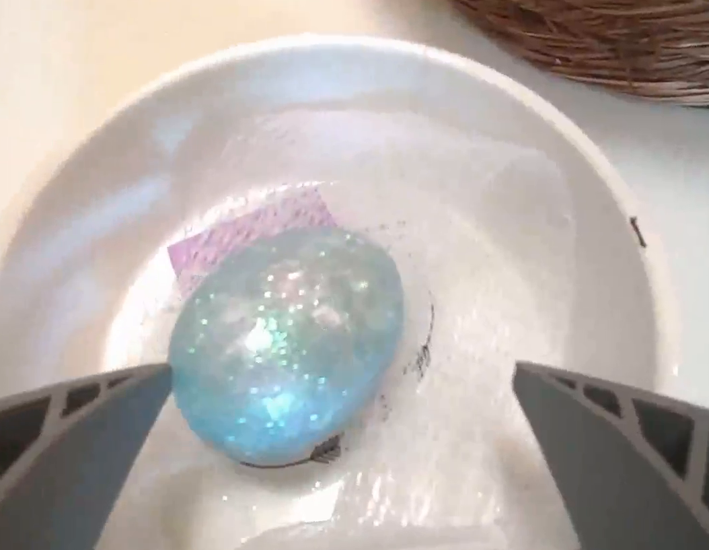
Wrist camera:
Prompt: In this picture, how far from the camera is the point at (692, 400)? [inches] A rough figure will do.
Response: 7 inches

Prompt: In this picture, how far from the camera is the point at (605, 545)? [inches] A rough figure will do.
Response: 4 inches

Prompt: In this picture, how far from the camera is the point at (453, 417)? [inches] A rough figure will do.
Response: 6 inches

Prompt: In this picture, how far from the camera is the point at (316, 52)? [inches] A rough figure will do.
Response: 6 inches

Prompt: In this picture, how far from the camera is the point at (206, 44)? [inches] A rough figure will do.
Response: 9 inches

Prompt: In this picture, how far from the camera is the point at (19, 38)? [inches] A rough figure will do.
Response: 9 inches

